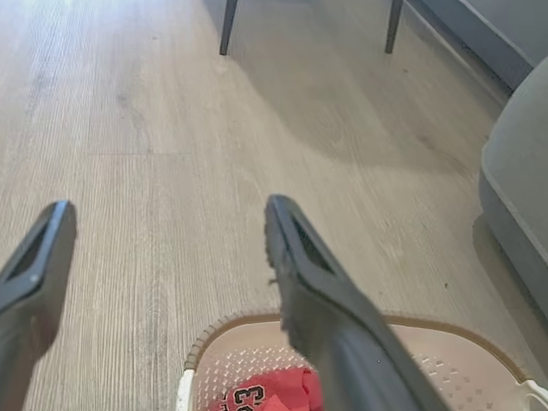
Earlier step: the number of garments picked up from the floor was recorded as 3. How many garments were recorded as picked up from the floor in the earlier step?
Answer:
The earlier step recorded 3 garments.
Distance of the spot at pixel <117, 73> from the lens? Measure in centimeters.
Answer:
91.4 cm
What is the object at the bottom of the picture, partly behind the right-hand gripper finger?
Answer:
It is a beige plastic basket.
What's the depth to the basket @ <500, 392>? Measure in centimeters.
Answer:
46.2 cm
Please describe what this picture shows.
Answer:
The picture shows two dark gripper fingers above a light wood-look floor, with a beige basket holding red fabric at the bottom, dark furniture legs at the top and a grey piece of furniture at the right.
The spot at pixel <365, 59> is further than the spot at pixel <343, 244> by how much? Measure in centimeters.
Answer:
37.2 cm
